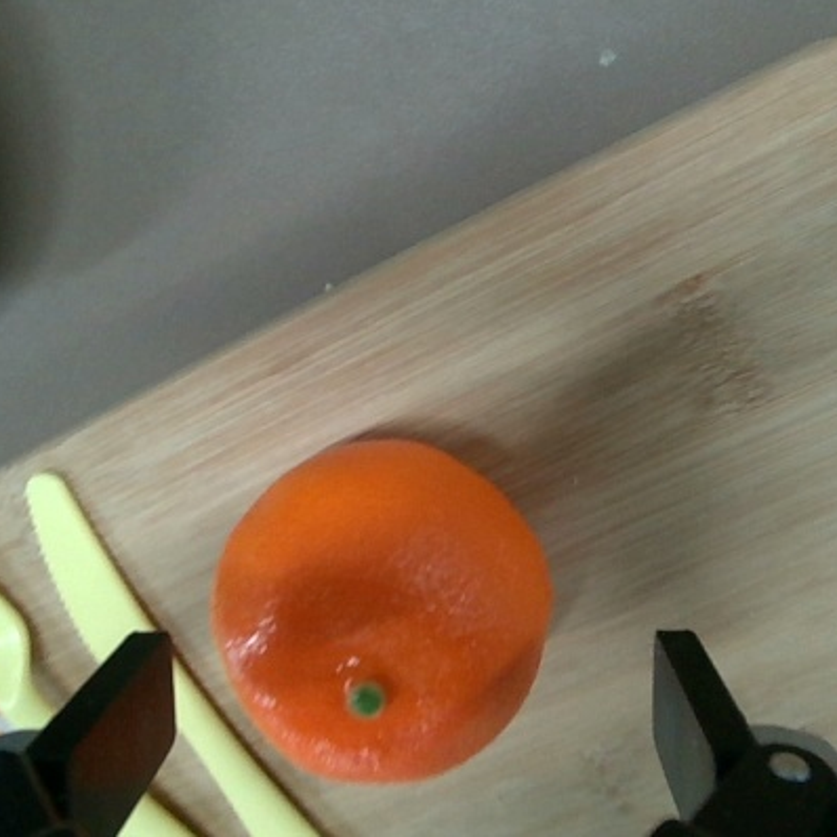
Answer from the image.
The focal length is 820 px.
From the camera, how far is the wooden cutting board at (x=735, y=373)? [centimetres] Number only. 20.2
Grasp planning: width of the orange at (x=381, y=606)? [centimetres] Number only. 7.2
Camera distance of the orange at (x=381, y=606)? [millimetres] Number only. 162
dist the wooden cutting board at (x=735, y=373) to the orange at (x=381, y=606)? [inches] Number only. 4.0
